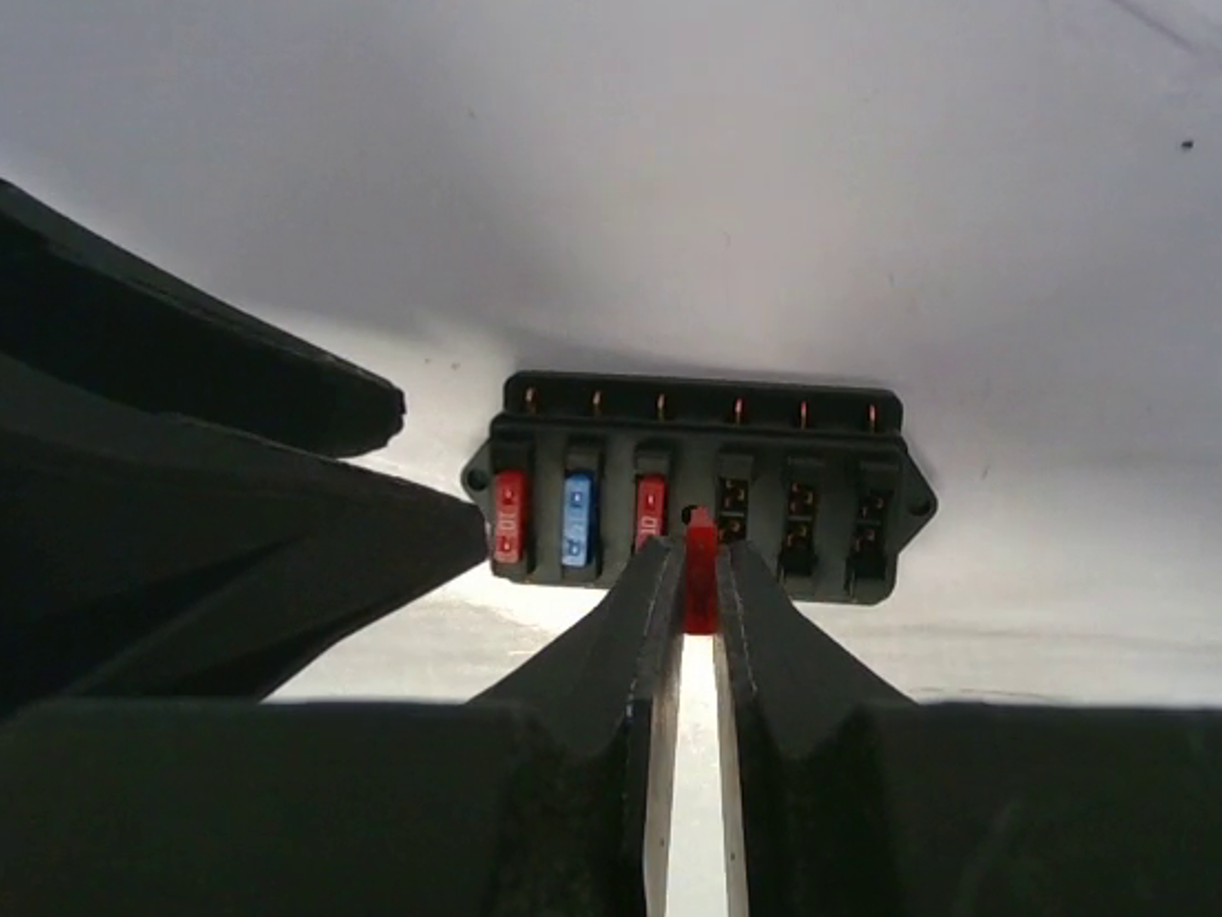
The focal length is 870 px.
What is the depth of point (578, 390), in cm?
20.0
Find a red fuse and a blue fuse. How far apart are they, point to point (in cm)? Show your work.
Red fuse: at (510, 526), depth ≈ 18.1 cm
Blue fuse: at (578, 501), depth ≈ 18.0 cm
Offset across the image ≈ 1.5 cm
Depth offset = 18.1 − 18.0 = 0.1 cm
Straight-line distance = √(offset across the image² + depth offset²) = √(1.5² + 0.1²) = 1.5 cm
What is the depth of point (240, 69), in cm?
19.8
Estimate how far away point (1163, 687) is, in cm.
22.3
